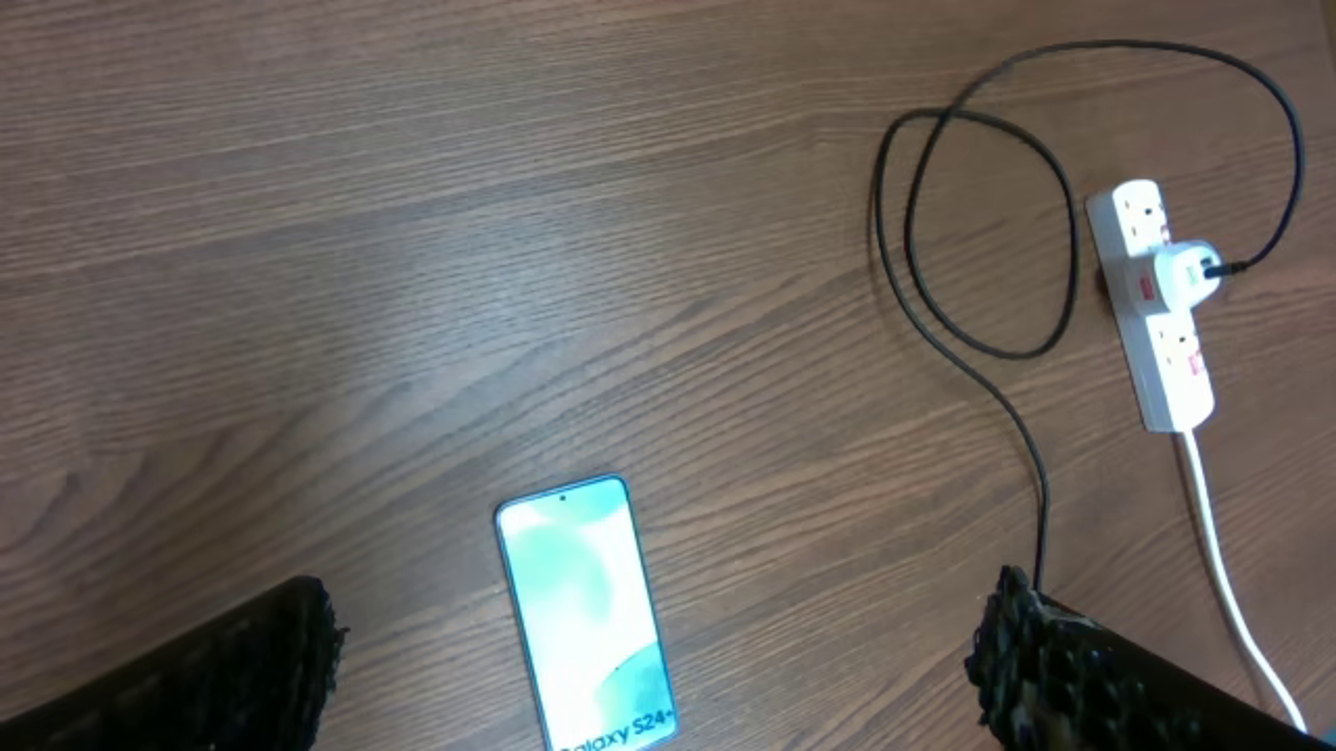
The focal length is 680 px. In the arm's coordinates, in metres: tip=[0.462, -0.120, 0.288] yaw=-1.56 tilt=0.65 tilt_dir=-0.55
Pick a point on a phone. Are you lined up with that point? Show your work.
Phone: pixel (564, 528)
Where the gripper would land if lowered vertically: (464, 477)
Error right in the image ≈ 0.054 m
Error up in the image ≈ -0.029 m
Image right, in the arm's axes = (cos(yaw), sin(yaw)) = (cos(-1.56), sin(-1.56)) = (0.011, -1.000)
Image up, in the arm's axes = (-sin(yaw), cos(yaw)) = (1.000, 0.011)
Move = error right × image right + error up × image up = 0.054 × (0.011, -1.000) + (-0.029) × (1.000, 0.011) = (-0.028, -0.054) m
Target = tip + move = (0.462, -0.120) + (-0.028, -0.054) = (0.434, -0.174) m
Distance to move = √((-0.028)² + (-0.054)²) = 0.061 m
Lined up (within 0.02 m)? 0.061 ≥ 0.02, so no
